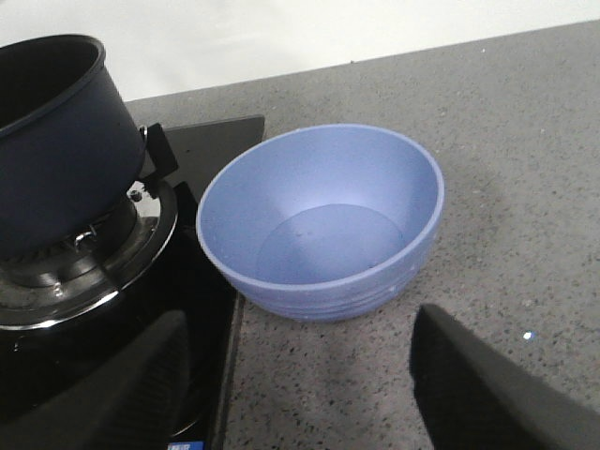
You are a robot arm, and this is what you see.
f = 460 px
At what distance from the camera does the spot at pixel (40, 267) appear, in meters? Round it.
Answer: 0.33 m.
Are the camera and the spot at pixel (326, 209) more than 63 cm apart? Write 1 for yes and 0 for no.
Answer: 0
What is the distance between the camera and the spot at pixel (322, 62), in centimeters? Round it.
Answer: 57 cm.
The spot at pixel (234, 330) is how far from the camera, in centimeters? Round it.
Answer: 30 cm.
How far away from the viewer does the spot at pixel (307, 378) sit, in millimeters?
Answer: 268 mm.
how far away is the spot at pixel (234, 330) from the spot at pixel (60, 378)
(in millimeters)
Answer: 114 mm.
